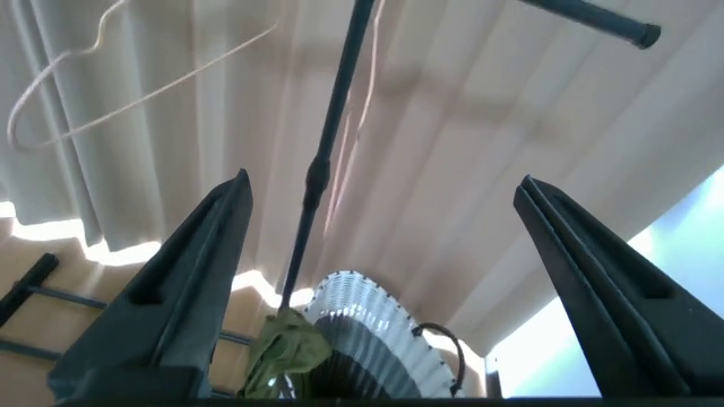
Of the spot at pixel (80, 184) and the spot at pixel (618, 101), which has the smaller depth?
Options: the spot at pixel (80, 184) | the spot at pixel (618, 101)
the spot at pixel (618, 101)
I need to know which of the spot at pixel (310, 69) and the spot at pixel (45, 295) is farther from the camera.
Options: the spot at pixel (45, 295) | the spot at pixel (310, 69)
the spot at pixel (45, 295)
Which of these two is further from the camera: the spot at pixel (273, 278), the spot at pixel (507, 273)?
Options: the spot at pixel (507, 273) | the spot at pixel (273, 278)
the spot at pixel (273, 278)
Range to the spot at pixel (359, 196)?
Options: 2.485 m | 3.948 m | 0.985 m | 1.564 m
0.985 m
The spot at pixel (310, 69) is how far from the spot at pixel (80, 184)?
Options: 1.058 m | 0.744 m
0.744 m
